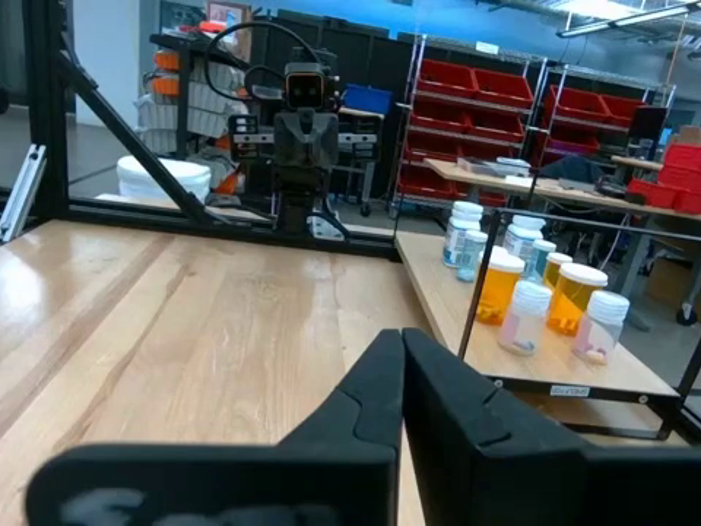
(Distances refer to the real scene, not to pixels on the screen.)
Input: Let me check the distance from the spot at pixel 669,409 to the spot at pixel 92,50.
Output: Somewhere around 516.3 centimeters.
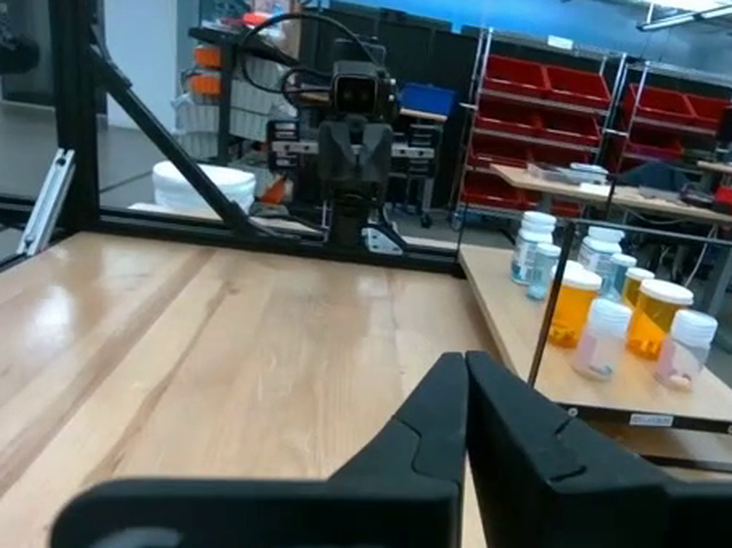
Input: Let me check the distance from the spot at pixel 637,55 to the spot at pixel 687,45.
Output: Somewhere around 46.3 centimeters.
